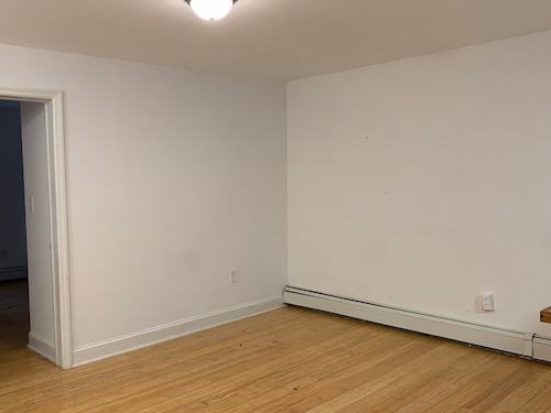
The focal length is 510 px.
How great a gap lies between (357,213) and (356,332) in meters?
1.08

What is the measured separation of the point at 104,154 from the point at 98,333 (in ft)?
4.55

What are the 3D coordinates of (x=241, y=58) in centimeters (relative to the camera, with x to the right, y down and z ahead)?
(-27, -117, 403)

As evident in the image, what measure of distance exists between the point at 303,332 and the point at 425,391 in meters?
1.41

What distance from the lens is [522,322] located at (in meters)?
3.82

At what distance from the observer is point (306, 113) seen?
201 inches

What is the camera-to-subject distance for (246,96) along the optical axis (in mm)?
4865

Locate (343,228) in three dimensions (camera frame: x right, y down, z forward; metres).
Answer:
(0.65, 0.21, 4.89)

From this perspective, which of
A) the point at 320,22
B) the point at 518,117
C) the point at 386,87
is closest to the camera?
the point at 320,22

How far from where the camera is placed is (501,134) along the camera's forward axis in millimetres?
3866

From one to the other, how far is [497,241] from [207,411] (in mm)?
2475

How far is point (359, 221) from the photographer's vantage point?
4.75 m

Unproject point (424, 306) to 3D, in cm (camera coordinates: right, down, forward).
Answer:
(127, 85, 437)

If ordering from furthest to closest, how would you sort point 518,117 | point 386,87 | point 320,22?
point 386,87 > point 518,117 > point 320,22

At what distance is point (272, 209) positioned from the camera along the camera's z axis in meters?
5.18

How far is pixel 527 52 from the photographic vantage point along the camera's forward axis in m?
3.70

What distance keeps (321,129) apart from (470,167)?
1.50 meters

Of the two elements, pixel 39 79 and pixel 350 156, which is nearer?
pixel 39 79

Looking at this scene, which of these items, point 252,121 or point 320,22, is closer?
point 320,22

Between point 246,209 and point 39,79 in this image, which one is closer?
point 39,79

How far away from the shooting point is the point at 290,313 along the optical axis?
507 cm

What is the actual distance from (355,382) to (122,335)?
6.10ft

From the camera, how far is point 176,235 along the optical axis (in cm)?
434
